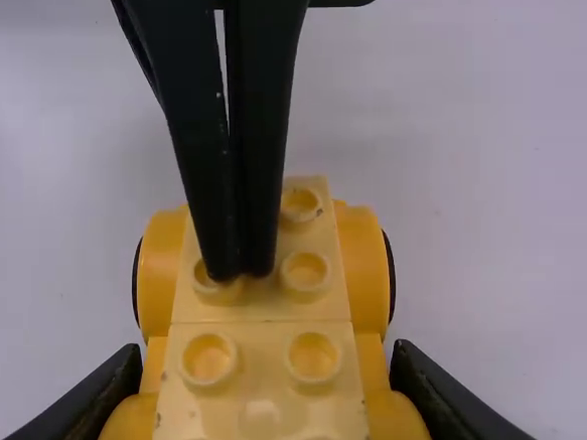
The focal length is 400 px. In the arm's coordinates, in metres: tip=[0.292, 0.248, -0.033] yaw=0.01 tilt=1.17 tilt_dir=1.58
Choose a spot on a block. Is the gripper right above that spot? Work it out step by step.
Block: pixel (255, 390)
Going straight down, the gripper lands at: (268, 365)
Offset right in the image ≈ -0.001 m
Offset up in the image ≈ -0.015 m
Image right, in the arm's axes = (cos(yaw), sin(yaw)) = (cos(0.01), sin(0.01)) = (1.000, 0.010)
Image up, in the arm's axes = (-sin(yaw), cos(yaw)) = (-0.010, 1.000)
Move = offset right * image right + offset up * image up = -0.001 * (1.000, 0.010) + (-0.015) * (-0.010, 1.000) = (-0.001, -0.015) m
Goal = tip + move = (0.292, 0.248) + (-0.001, -0.015) = (0.291, 0.233) m
Length of the move = sqrt((-0.001)^2 + (-0.015)^2) = 0.015 m
Lined up (within 0.02 m)? 0.015 < 0.02, so yes
